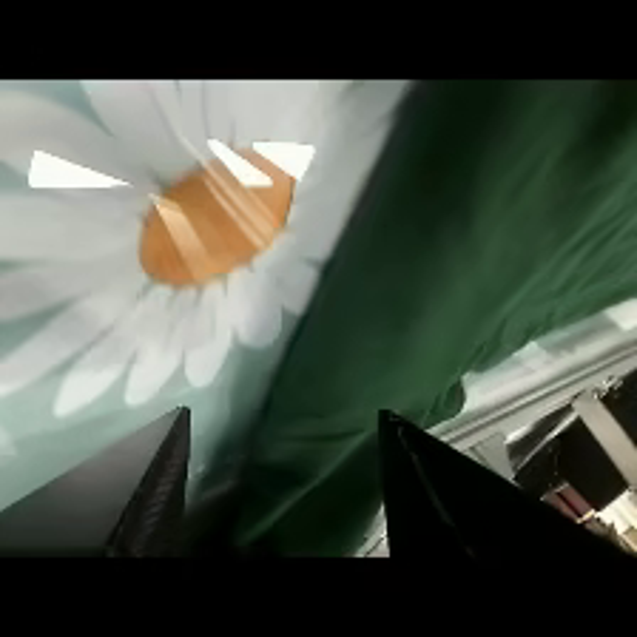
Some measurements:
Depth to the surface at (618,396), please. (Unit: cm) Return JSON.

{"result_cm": 60}

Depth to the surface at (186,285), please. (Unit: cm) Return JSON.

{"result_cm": 17}

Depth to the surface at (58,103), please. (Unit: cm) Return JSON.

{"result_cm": 12}

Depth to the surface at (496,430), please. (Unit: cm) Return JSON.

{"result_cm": 50}

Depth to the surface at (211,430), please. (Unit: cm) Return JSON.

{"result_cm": 24}

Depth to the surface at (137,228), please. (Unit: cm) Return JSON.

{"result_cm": 15}

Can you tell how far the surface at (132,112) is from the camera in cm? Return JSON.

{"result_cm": 13}

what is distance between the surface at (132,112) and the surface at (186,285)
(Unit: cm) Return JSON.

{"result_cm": 5}

